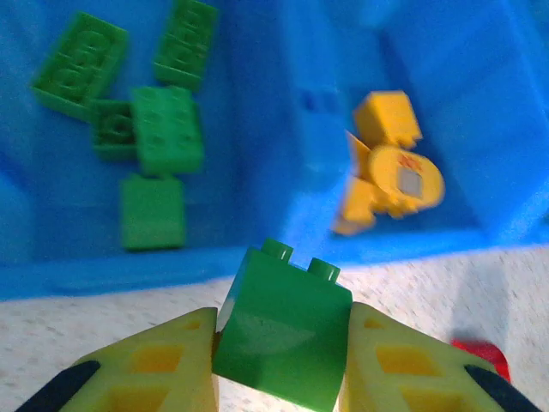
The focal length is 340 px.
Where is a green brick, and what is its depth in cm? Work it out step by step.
Pixel: (153, 210)
Edges: (122, 212), (184, 211)
Size in pixels = √((184 − 122)² + (212 − 211)²) = 62 px
True size ≈ 3.2 cm
Distance from the camera = focal length × true size / size in pixels = 340 × 3.2 / 62 = 17.5 cm
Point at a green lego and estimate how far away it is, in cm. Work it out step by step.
Pixel: (283, 322)
Edges: (265, 391), (313, 259)
Size in pixels = √((313 − 265)² + (391 − 259)²) = 140 px
True size ≈ 3.6 cm
Distance from the camera = focal length × true size / size in pixels = 340 × 3.6 / 140 = 8.7 cm
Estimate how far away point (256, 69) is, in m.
0.195
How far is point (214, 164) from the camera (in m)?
0.235
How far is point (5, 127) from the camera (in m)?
0.172
